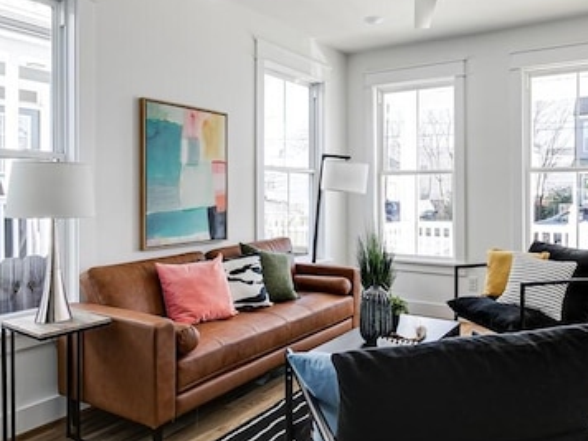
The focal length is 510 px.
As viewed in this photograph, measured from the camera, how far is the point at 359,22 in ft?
13.7

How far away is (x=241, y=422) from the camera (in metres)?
2.83

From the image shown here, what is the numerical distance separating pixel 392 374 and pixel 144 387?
63.0 inches

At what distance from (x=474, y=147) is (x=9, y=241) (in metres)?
3.55

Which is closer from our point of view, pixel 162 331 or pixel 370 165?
pixel 162 331

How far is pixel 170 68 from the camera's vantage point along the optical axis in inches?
137

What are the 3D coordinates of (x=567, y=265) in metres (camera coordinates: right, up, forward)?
(1.78, -0.29, 3.09)

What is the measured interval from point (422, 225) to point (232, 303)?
2.38 m

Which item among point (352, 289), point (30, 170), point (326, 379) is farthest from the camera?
point (352, 289)

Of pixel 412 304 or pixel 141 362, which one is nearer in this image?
pixel 141 362

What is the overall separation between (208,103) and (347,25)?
1.44m

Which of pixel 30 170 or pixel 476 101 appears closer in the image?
pixel 30 170

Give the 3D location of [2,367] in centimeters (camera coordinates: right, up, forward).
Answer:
(-133, -68, 263)

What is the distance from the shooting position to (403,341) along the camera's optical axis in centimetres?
268

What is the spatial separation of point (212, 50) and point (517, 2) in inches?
91.4

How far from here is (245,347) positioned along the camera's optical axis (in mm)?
2820

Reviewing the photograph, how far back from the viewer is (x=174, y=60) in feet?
11.5

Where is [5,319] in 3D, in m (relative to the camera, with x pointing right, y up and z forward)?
(-1.43, -0.49, 2.85)

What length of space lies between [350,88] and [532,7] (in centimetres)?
199

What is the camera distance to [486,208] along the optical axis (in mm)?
4393

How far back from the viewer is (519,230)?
4.20 meters

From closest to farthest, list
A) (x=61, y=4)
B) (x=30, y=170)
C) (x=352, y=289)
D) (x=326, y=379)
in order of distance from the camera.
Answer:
(x=326, y=379) → (x=30, y=170) → (x=61, y=4) → (x=352, y=289)

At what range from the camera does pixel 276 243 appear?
411cm
